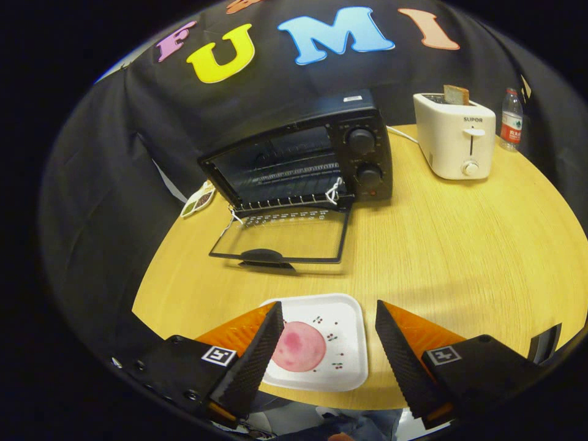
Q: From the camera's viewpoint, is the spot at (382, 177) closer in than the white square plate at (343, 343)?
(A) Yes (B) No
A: (B)
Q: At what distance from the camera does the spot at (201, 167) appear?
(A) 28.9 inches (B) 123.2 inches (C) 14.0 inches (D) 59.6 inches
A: (C)
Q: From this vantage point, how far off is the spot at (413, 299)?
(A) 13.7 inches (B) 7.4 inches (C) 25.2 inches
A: (B)
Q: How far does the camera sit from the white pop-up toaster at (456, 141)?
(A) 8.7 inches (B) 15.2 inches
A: (A)
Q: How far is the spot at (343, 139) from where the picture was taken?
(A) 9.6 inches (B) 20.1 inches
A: (A)
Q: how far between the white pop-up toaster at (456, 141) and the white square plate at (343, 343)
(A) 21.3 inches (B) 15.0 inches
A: (B)
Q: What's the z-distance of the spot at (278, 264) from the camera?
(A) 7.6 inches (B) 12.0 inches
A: (B)
